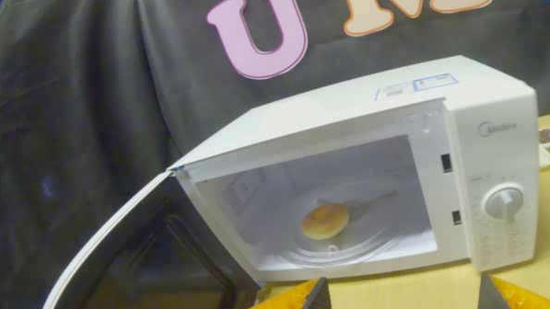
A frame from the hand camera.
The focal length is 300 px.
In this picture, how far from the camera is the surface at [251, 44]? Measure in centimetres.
It's about 72.6 cm away.
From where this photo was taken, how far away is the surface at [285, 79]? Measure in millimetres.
Roughly 731 mm.
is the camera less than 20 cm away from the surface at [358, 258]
No
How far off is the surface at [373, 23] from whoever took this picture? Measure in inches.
Looks like 22.6 in.
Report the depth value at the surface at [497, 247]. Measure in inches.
Somewhere near 9.1 in.
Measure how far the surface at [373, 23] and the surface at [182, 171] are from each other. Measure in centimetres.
Close to 52.0 cm.
